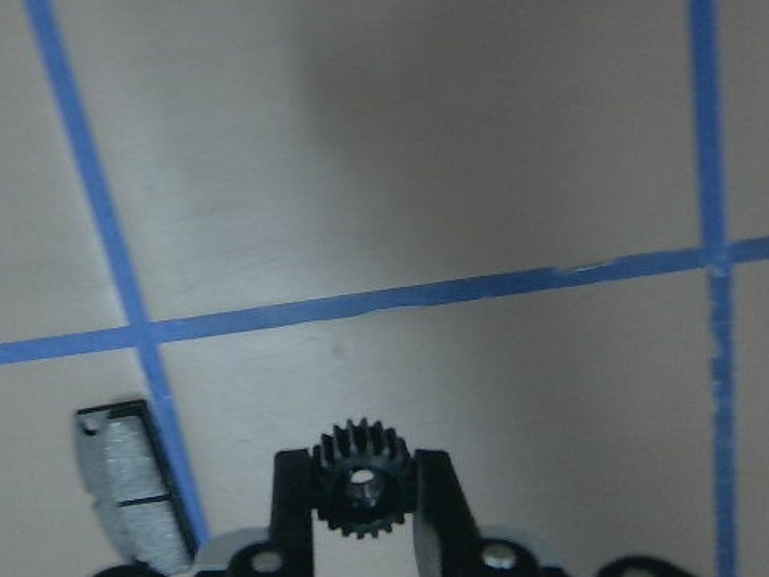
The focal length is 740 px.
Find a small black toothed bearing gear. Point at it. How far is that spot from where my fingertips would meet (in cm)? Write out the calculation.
Where the fingertips would meet: pixel (361, 495), depth ≈ 16.0 cm
Small black toothed bearing gear: pixel (366, 478), depth ≈ 15.0 cm
Forward = object depth - fingertip depth = 15.0 - 16.0 = -1.0 cm
Right of the fingertips ≈ 0.0 cm
Down from the fingertips ≈ -0.7 cm
Total distance = √(forward² + right² + down²) = √((-1.0)² + 0.0² + (-0.7)²) = 1.2 cm
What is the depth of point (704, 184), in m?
0.29
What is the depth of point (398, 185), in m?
0.29
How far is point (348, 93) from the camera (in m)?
0.28
